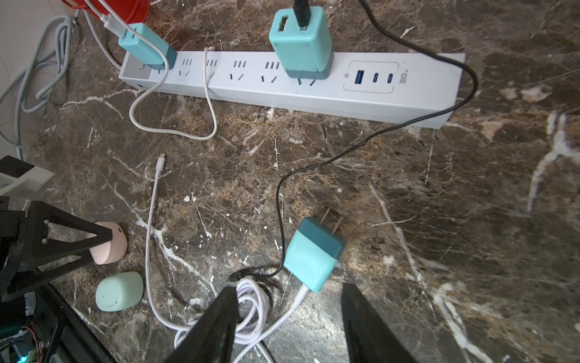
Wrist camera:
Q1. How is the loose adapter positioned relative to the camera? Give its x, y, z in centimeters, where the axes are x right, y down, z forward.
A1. (2.3, 5.4, 16.6)

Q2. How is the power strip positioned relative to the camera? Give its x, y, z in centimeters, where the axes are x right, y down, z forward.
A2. (2.3, -7.3, 18.4)

